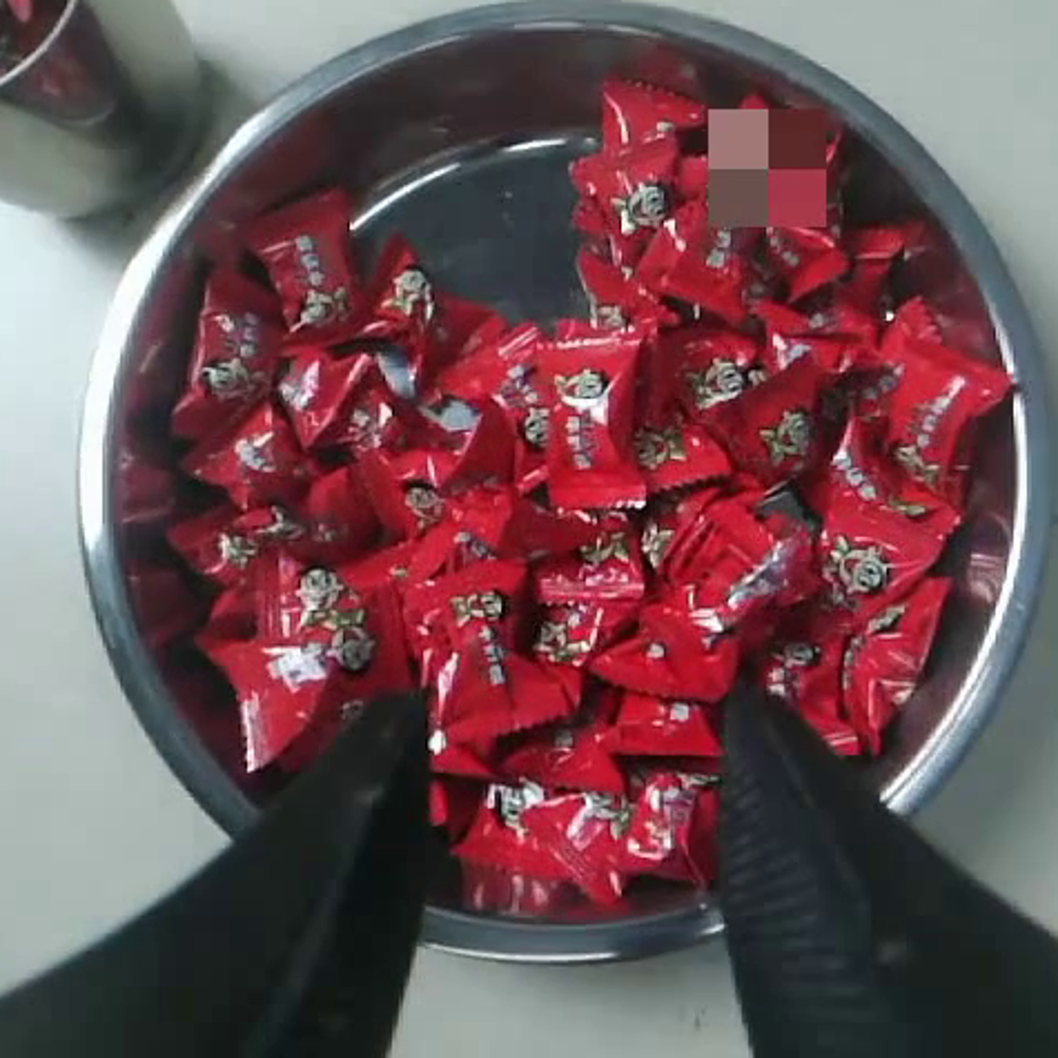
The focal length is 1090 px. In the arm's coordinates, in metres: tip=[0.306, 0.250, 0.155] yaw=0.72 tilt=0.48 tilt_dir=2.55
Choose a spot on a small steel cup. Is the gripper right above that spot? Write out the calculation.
Small steel cup: at (92, 121)
Where the gripper would land: (647, 678)
Error right in the image ≈ -0.135 m
Error up in the image ≈ 0.133 m
Image right, in the arm's axes = (cos(yaw), sin(yaw)) = (cos(0.72), sin(0.72)) = (0.752, 0.659)
Image up, in the arm's axes = (-sin(yaw), cos(yaw)) = (-0.659, 0.752)
Move = error right * image right + error up * image up = -0.135 * (0.752, 0.659) + 0.133 * (-0.659, 0.752) = (-0.189, 0.011) m
New position = tip + move = (0.306, 0.250) + (-0.189, 0.011) = (0.117, 0.261) m
Distance to move = sqrt((-0.189)^2 + 0.011^2) = 0.189 m
Lined up (within 0.02 m)? 0.189 >= 0.02, so no
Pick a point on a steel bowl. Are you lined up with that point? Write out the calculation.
Steel bowl: at (448, 121)
Where the gripper would land: (647, 678)
Error right in the image ≈ -0.056 m
Error up in the image ≈ 0.148 m
Image right, in the arm's axes = (cos(yaw), sin(yaw)) = (cos(0.72), sin(0.72)) = (0.752, 0.659)
Image up, in the arm's axes = (-sin(yaw), cos(yaw)) = (-0.659, 0.752)
Move = error right * image right + error up * image up = -0.056 * (0.752, 0.659) + 0.148 * (-0.659, 0.752) = (-0.140, 0.074) m
New position = tip + move = (0.306, 0.250) + (-0.140, 0.074) = (0.166, 0.324) m
Distance to move = sqrt((-0.140)^2 + 0.074^2) = 0.158 m
Lined up (within 0.02 m)? 0.158 >= 0.02, so no
